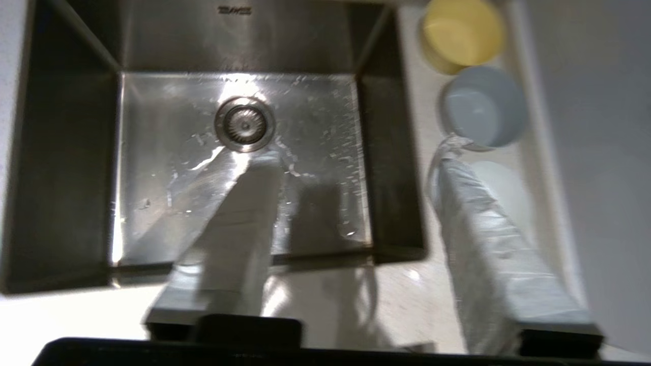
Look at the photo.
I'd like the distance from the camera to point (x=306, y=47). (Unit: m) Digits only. 0.616
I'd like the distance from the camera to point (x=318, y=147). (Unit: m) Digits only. 0.670
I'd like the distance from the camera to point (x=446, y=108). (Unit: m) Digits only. 0.477
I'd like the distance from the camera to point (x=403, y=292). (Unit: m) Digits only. 0.416
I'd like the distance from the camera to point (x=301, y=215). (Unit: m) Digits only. 0.635
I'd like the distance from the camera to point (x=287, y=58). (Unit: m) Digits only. 0.643
